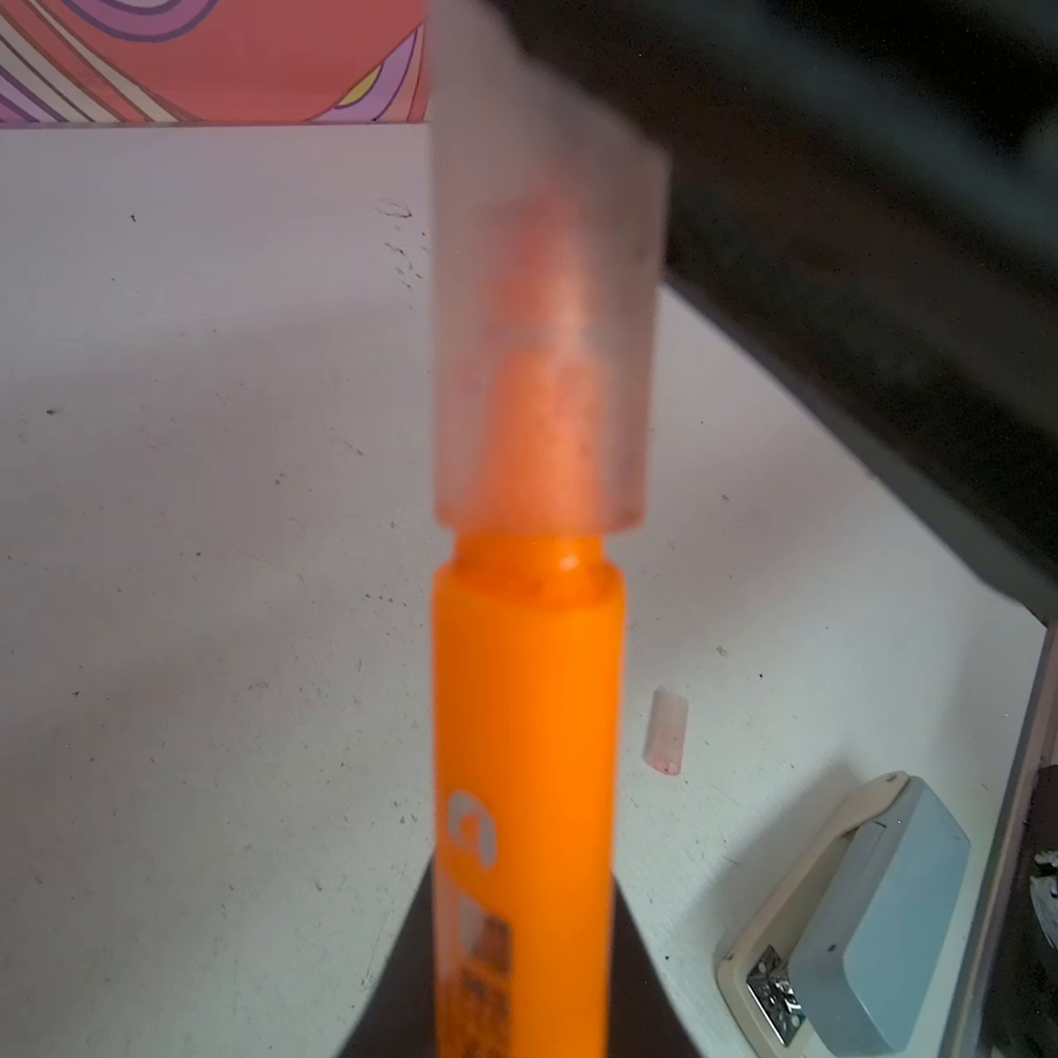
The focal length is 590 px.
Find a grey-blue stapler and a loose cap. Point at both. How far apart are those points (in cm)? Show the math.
Grey-blue stapler: at (870, 917), depth ≈ 23.3 cm
Loose cap: at (667, 729), depth ≈ 31.7 cm
Difference across the image ≈ 7.2 cm
Depth difference = 31.7 - 23.3 = 8.4 cm
Straight-line distance = √(difference across the image² + depth difference²) = √(7.2² + 8.4²) = 11.1 cm
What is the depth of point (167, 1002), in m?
0.194
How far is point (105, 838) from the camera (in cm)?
21.0
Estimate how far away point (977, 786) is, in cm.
37.8
